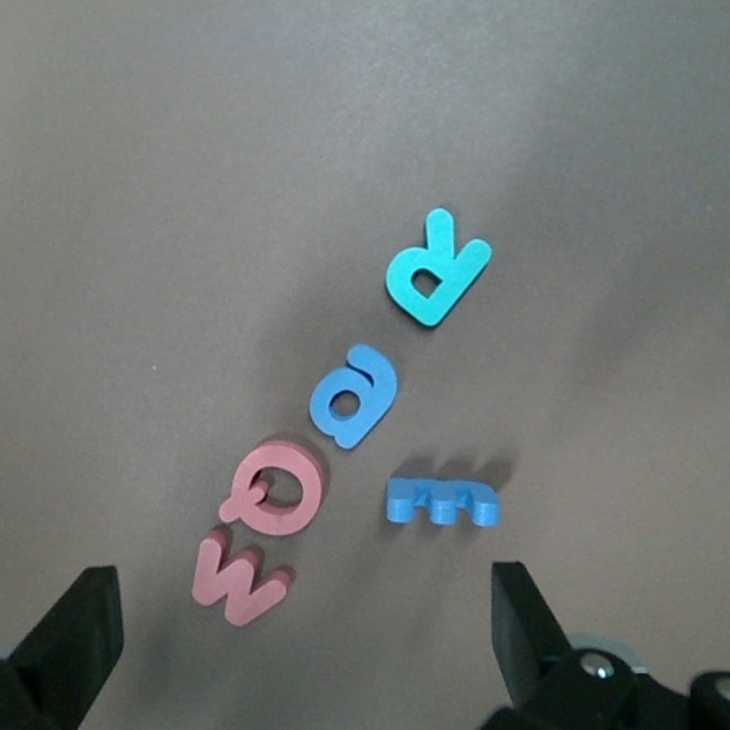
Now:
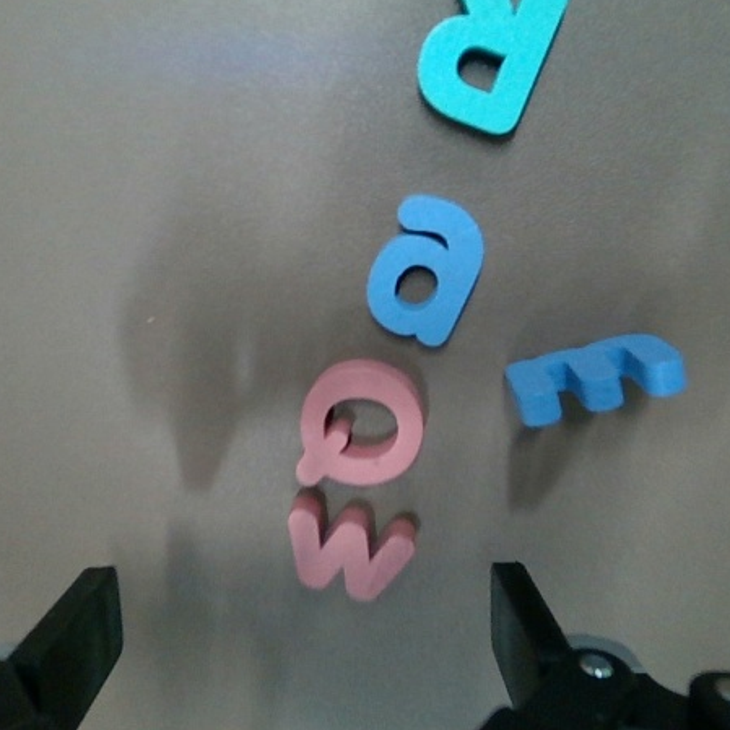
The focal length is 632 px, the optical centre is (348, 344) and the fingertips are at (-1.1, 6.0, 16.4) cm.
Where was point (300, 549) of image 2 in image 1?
[201, 570]
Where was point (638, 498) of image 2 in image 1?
[454, 603]
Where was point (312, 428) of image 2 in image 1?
[242, 480]
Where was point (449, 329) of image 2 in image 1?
[358, 440]
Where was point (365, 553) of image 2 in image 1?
[247, 587]
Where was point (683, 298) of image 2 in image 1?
[516, 468]
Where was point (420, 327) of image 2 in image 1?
[339, 432]
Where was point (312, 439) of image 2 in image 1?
[239, 488]
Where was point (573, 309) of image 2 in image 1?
[444, 453]
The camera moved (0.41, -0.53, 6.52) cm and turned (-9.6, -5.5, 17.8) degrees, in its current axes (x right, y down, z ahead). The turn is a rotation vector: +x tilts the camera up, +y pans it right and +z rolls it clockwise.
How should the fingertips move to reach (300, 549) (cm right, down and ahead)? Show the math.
In image 1: (201, 570)
Lens distortion: small
With the camera's turn undone = (201, 570) rotated by (9.6, 5.5, -17.8) degrees = (324, 478)
Parallax in y = 478 - 549 = -71 px
Pixels from centre = 478 - 344 = 134 px
Depth = (focal length * move down - pixels from centre * move ahead) / parallax = (632 * (-0.53) - 134 * 6.52) / (-71) = (-334.96 - 873.68) / (-71) = -1208.64 / (-71) = 17.0 cm
Right of the camera = (x - centre x) * depth / focal length = (300 - 348) * 17.0 / 632 = -1.3 cm
Down from the camera = (y - centre y) * depth / focal length = (549 - 344) * 17.0 / 632 = 5.5 cm
Offset = (right, down, depth) - fingertips = (-1.3, 5.5, 17.0) - (-1.1, 6.0, 16.4) = (-0.2, -0.5, 0.6) cm
Between the fingers? maybe
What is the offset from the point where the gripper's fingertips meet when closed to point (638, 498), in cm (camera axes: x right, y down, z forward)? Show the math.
In image 1: (454, 603)
Lens distortion: small
With the camera's turn undone = (454, 603) rotated by (9.6, 5.5, -17.8) degrees = (567, 441)
Parallax in x = 567 - 638 = -71 px
Pixels from centre = 567 - 348 = 219 px
Depth = (focal length * move right - pixels from centre * move ahead) / parallax = (632 * 0.41 - 219 * 6.52) / (-71) = (259.12 - 1427.88) / (-71) = -1168.76 / (-71) = 16.5 cm
Right of the camera = (x - centre x) * depth / focal length = (638 - 348) * 16.5 / 632 = 7.6 cm
Down from the camera = (y - centre y) * depth / focal length = (498 - 344) * 16.5 / 632 = 4.0 cm
Offset = (right, down, depth) - fingertips = (7.6, 4.0, 16.5) - (-1.1, 6.0, 16.4) = (8.7, -2.0, 0.1) cm
Between the fingers? no
